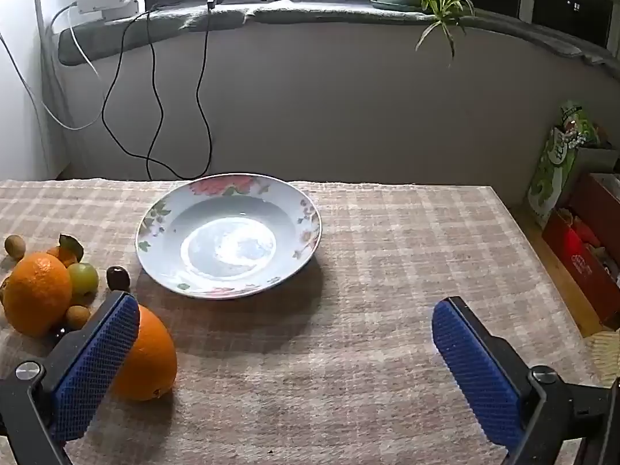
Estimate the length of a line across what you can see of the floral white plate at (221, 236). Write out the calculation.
Actual span ≈ 17.4 cm
Edge pixels: (136, 247), (320, 224)
Span in pixels = √((320 - 136)² + (247 - 224)²) = 185 px
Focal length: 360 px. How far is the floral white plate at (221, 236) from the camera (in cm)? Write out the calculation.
Distance = focal length · actual span / span in pixels = 360 · 17.4 / 185 = 33.9 cm
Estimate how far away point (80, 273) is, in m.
0.28
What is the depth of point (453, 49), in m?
0.58
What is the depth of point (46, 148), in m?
0.66
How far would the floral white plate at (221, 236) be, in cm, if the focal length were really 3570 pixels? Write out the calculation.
Distance = focal length · actual span / span in pixels = 3570 · 17.4 / 185 = 335.8 cm
